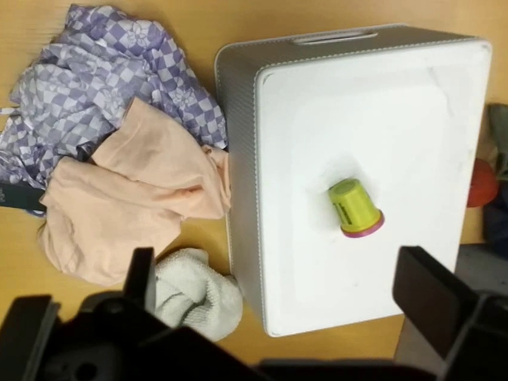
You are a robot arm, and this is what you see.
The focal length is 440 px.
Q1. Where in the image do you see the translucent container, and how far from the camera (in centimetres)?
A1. Not in frame.

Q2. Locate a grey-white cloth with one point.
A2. column 200, row 295

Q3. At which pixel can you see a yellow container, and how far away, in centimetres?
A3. column 355, row 207, 48.5 cm

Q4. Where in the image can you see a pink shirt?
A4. column 127, row 199

